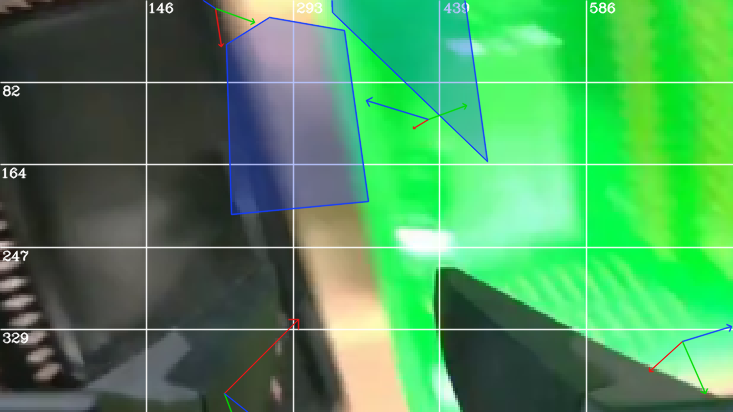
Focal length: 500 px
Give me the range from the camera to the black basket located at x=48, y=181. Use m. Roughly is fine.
0.27
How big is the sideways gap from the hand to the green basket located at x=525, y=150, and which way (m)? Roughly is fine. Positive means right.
+0.09
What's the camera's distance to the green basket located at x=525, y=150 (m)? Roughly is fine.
0.24
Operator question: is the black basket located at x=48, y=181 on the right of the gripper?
no
